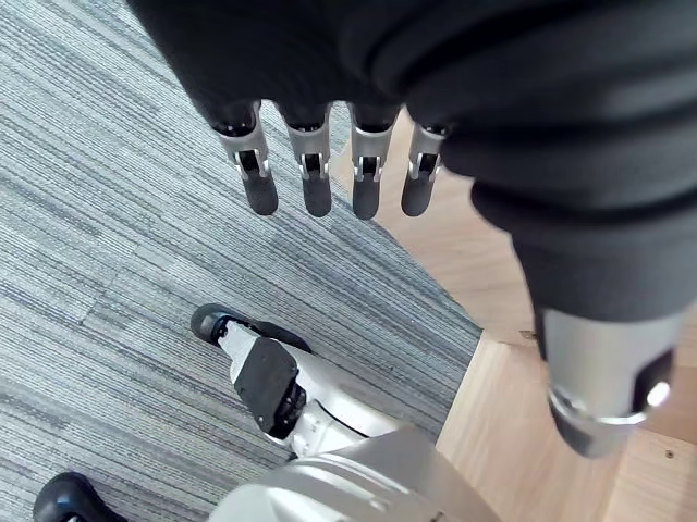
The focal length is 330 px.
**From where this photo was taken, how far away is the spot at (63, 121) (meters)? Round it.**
About 0.47m

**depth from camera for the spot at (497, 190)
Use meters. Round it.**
About 0.05m

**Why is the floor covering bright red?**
It isn't red; it's gray with streaky lines.

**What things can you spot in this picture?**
A black and silver robotic hand, robot legs and feet, striped flooring, and light wooden panels.

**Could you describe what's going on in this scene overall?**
A black robotic hand with silver-jointed fingers hangs at the top and right of the view, looking down toward the ground. Below it are pale robot legs with black feet on a streaky floor. Light wooden surfaces fill part of the right side.

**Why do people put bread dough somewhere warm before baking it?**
Warmth helps the yeast work faster, so the dough rises.

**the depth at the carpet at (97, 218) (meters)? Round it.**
About 0.48m

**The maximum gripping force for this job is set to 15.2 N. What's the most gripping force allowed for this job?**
15.2 N

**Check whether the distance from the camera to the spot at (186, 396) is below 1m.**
Yes

